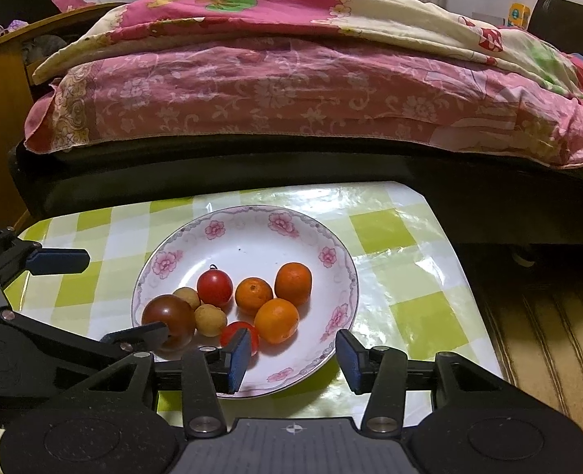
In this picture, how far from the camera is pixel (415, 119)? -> 30.8 cm
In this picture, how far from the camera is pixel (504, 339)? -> 48.4 cm
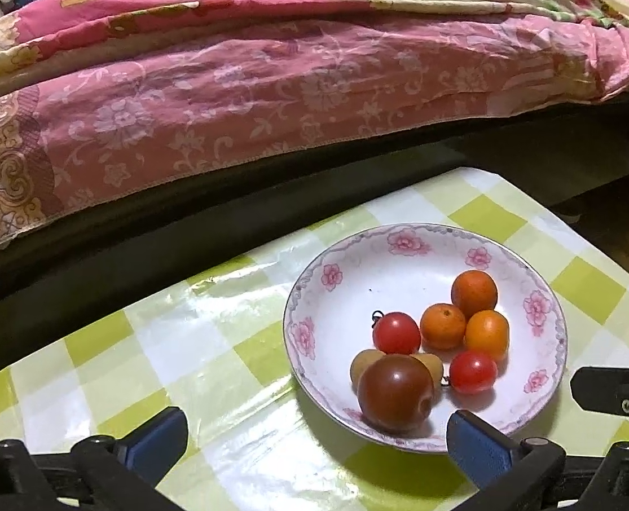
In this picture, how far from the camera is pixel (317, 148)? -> 35.9 cm
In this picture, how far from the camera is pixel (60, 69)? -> 27.2 cm
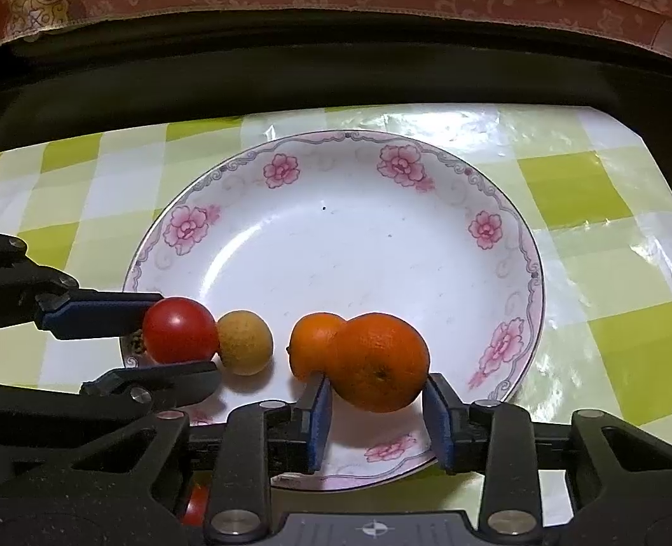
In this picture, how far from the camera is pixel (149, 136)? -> 30.8 cm
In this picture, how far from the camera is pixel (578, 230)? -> 22.8 cm
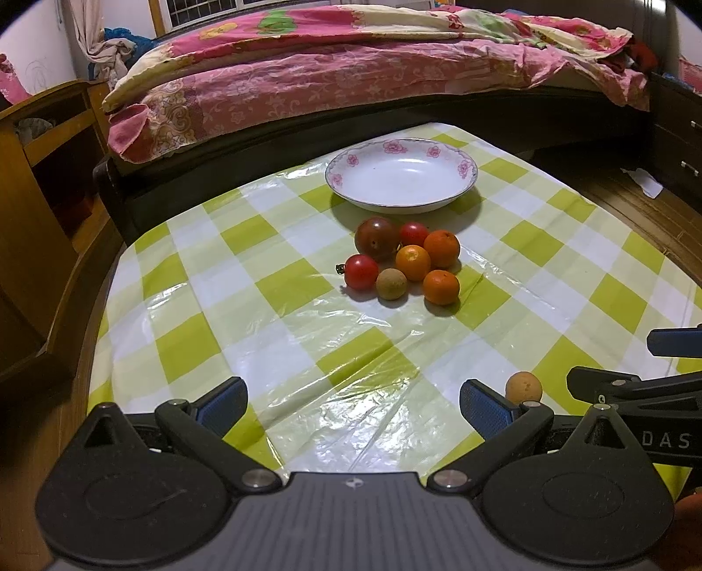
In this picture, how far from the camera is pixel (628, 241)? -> 27.6 cm
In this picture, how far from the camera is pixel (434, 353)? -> 23.2 cm
